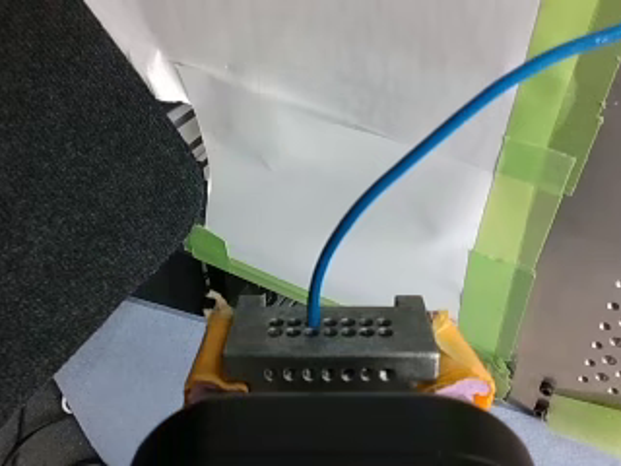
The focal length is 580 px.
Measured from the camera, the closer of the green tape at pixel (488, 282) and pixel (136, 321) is the green tape at pixel (488, 282).
